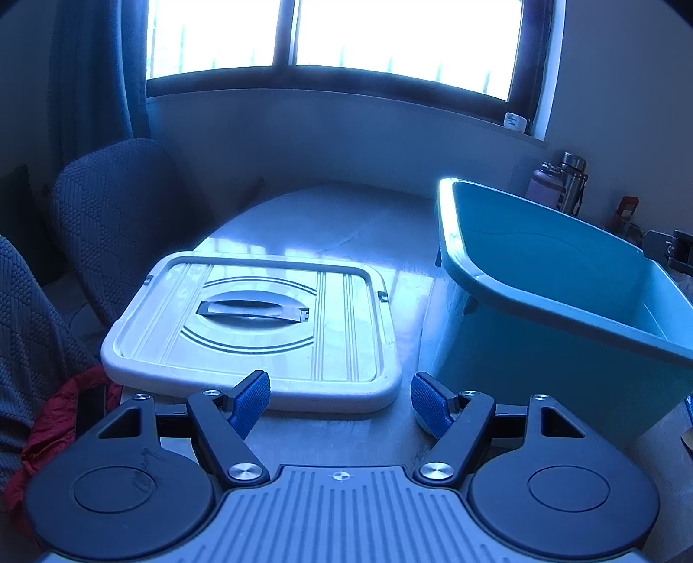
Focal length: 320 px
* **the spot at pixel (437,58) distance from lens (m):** 0.718
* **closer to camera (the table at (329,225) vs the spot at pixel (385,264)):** spot at pixel (385,264)
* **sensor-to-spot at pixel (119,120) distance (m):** 0.656
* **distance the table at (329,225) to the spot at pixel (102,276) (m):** 0.519
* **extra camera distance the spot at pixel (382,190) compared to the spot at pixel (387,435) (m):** 0.523
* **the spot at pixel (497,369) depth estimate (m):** 0.187
